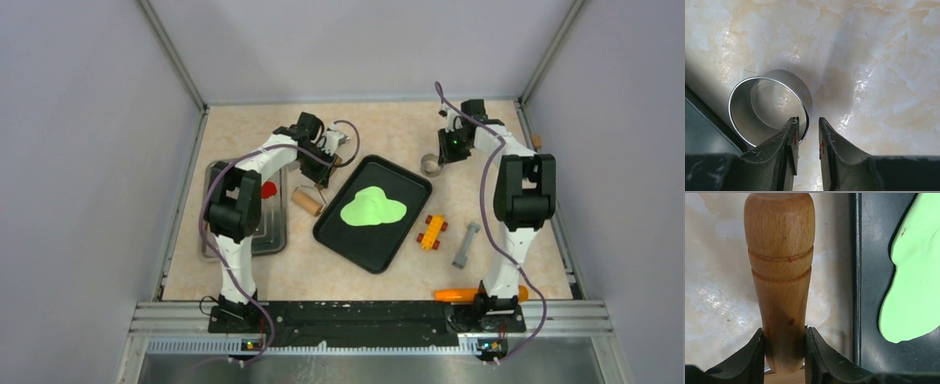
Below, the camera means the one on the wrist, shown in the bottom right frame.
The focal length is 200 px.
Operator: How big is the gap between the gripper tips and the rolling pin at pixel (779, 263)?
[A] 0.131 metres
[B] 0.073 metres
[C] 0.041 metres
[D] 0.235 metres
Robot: B
